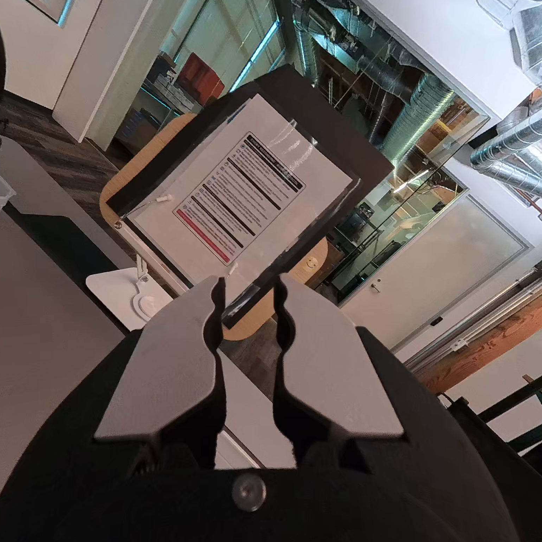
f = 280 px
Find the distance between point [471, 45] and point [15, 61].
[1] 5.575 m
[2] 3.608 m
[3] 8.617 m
2
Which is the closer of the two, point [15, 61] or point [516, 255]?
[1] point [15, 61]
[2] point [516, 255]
1
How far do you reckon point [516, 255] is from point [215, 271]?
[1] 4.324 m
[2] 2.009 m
1
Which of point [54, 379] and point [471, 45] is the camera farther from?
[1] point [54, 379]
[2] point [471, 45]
2
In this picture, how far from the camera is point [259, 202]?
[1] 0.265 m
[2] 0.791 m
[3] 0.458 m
3
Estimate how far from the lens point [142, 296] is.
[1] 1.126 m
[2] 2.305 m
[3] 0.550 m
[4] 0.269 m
3
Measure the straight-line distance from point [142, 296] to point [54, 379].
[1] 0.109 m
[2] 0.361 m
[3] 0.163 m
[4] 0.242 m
4
